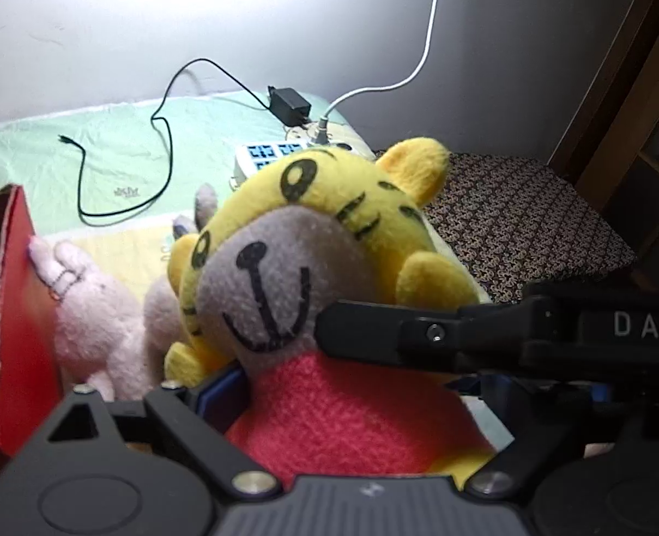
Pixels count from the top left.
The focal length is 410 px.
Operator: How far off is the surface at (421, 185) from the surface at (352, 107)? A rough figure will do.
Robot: About 72cm.
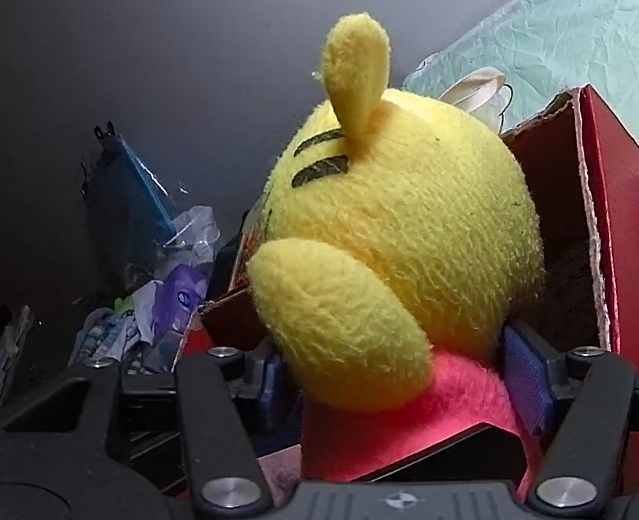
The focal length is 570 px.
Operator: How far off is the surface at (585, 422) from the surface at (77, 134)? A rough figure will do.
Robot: About 104cm.
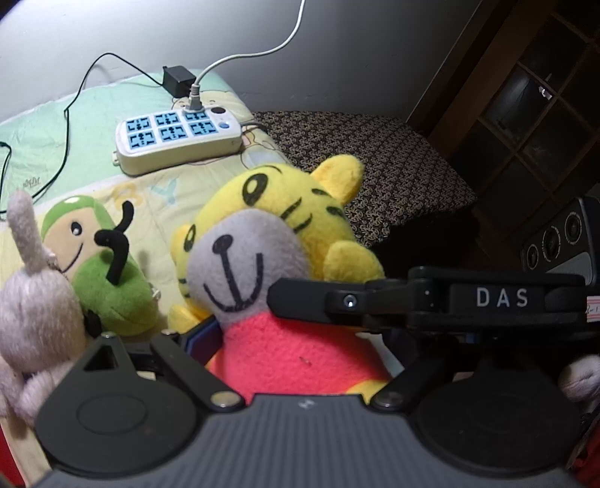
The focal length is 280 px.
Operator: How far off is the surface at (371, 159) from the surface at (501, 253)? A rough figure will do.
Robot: About 83cm.
